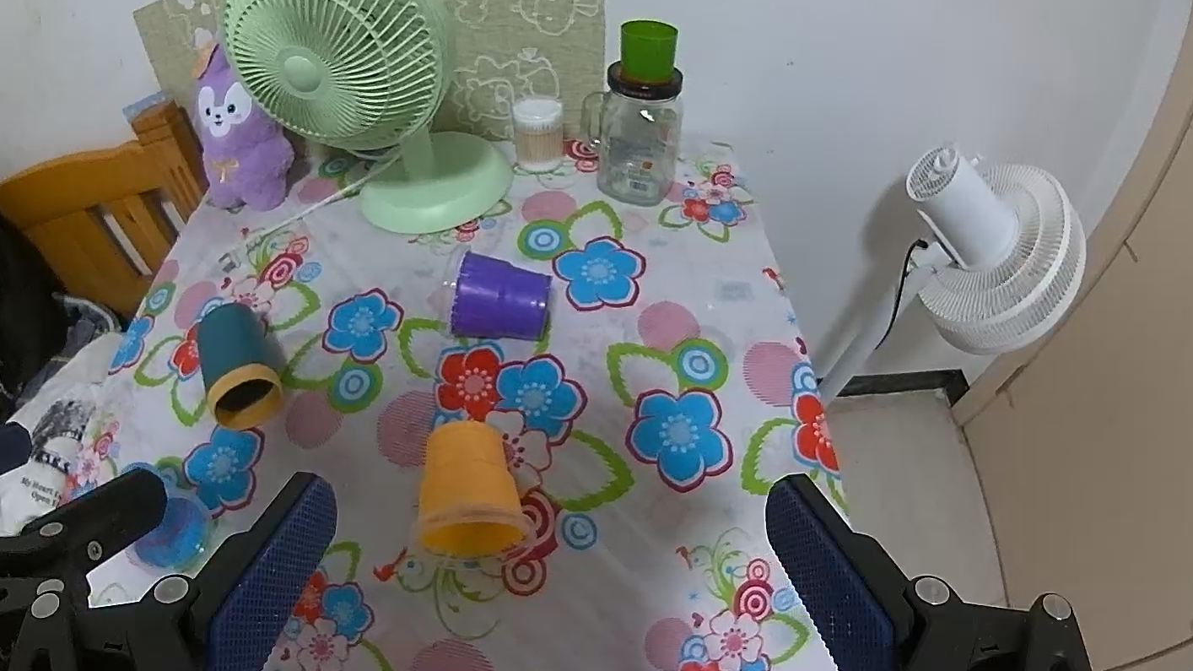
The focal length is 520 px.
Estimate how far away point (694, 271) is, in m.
0.478
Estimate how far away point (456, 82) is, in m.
0.567
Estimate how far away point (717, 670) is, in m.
0.270
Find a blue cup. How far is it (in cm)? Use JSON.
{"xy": [175, 534], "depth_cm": 32.3}
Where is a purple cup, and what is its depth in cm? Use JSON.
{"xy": [502, 298], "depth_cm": 39.5}
